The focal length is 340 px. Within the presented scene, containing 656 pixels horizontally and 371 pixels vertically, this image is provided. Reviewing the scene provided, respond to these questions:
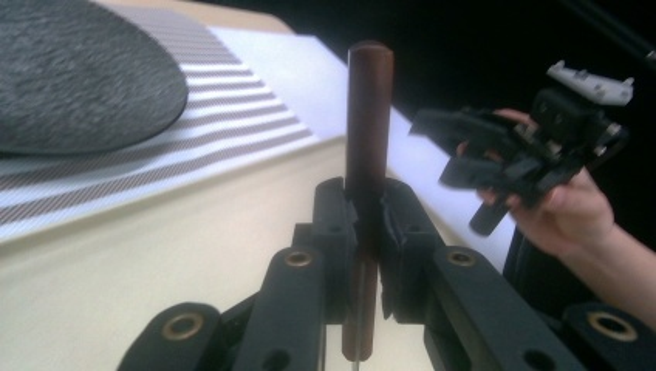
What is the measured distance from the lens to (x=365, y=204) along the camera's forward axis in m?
0.09

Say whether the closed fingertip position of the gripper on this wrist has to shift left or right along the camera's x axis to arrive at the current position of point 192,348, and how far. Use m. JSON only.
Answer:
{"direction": "left", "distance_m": 0.030}

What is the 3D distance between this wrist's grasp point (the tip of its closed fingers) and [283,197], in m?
0.19

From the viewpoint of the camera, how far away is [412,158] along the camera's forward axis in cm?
50.8

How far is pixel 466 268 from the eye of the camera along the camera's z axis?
0.205 ft

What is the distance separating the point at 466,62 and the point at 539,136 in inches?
30.01

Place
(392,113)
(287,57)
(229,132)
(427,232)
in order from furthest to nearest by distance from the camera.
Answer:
(392,113)
(287,57)
(229,132)
(427,232)

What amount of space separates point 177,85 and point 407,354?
296mm

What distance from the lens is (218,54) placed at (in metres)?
0.41

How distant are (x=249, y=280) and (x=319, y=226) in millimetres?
172

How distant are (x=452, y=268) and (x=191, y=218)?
211mm

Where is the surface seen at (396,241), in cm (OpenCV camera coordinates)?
(1.5, 1.2, 7.1)

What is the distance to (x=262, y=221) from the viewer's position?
0.881ft

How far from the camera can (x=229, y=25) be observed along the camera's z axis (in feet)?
1.67

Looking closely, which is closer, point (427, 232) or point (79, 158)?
point (427, 232)

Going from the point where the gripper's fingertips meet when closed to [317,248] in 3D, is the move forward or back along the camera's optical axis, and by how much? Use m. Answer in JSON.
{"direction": "back", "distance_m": 0.041}

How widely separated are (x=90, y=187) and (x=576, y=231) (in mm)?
395

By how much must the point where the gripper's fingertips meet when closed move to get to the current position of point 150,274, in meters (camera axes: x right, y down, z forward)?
(-0.114, 0.045, 0.084)

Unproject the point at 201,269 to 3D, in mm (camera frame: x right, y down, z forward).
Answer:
(-81, 54, 216)

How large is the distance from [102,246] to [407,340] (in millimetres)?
225

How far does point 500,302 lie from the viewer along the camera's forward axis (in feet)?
0.18

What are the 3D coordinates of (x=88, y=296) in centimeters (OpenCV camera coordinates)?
(-12.5, 5.8, 17.4)

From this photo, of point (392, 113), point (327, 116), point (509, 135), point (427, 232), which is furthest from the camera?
point (392, 113)

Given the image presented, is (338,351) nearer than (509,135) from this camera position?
Yes

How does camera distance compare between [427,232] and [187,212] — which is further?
[187,212]

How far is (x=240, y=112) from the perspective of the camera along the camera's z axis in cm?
35.7

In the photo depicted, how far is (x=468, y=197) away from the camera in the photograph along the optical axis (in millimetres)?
519
